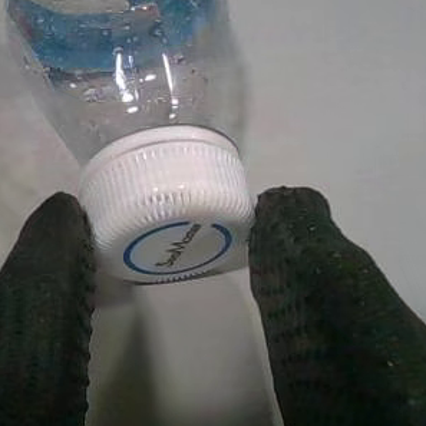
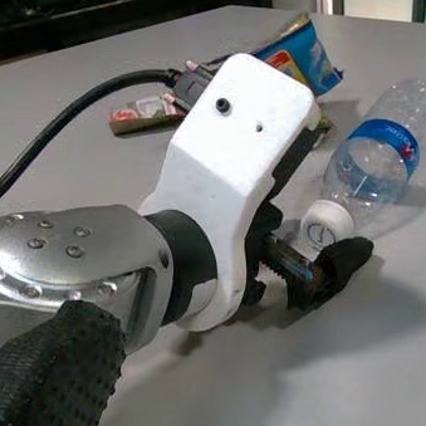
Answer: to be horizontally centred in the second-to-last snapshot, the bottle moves right.
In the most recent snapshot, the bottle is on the right.
